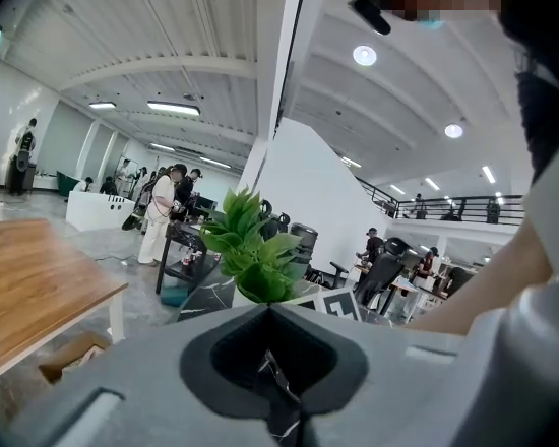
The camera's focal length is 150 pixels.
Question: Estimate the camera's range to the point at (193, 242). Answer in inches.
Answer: Approximately 55.4 in.

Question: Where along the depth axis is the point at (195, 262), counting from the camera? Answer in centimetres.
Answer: Close to 182.4 cm.

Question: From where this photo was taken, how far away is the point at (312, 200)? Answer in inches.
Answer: That's 145.2 in.

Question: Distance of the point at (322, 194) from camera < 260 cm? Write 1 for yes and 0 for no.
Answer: 0

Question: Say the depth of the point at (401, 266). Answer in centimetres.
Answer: 123.9 cm, roughly.

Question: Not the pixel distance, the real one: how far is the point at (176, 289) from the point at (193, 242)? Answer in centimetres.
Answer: Somewhere around 59.6 cm.

